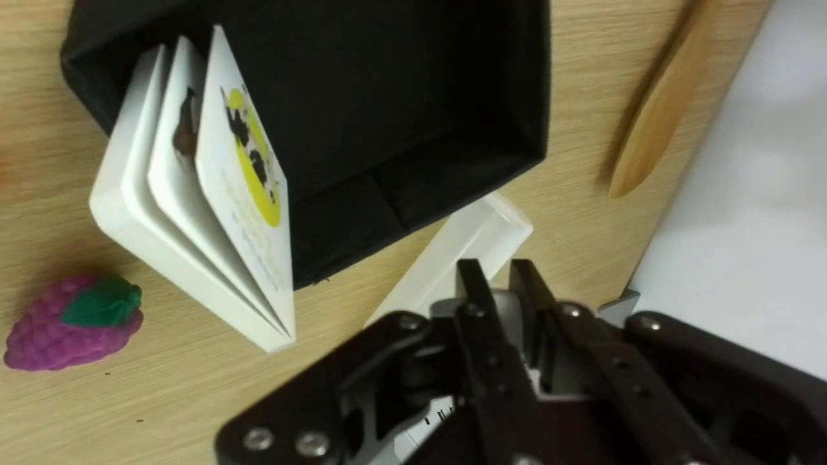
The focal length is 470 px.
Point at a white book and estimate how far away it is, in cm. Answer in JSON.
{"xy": [188, 201], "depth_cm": 14.1}
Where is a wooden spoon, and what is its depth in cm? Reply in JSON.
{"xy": [667, 97], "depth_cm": 34.4}
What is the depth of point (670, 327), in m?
0.119
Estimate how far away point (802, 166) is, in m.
0.383
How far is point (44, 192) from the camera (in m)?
0.222
